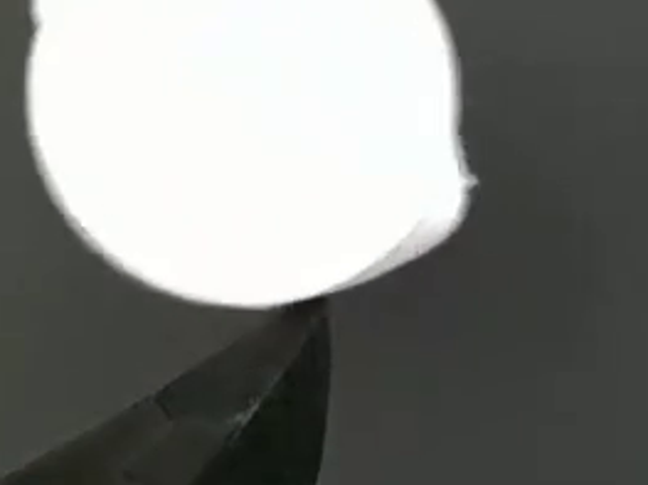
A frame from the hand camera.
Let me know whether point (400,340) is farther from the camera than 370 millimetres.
No
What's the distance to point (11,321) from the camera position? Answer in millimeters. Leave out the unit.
169
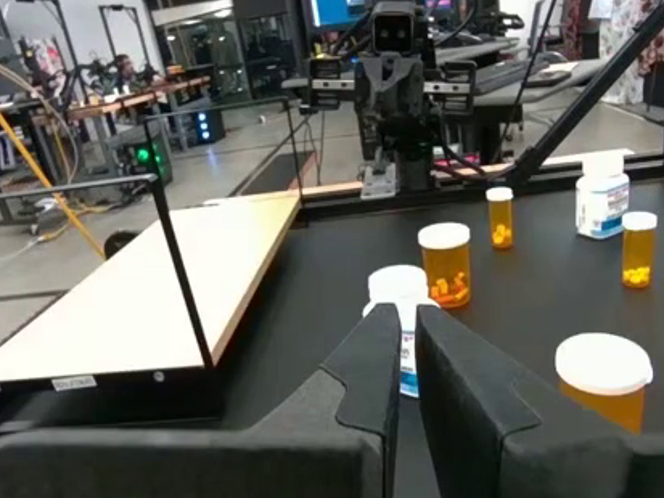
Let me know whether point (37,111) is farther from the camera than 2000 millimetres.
Yes
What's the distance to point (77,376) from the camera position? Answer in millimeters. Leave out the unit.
377
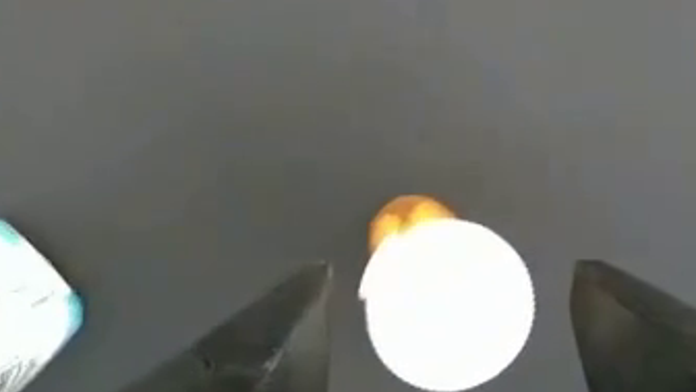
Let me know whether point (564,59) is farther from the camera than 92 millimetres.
Yes
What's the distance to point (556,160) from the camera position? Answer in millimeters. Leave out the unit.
162
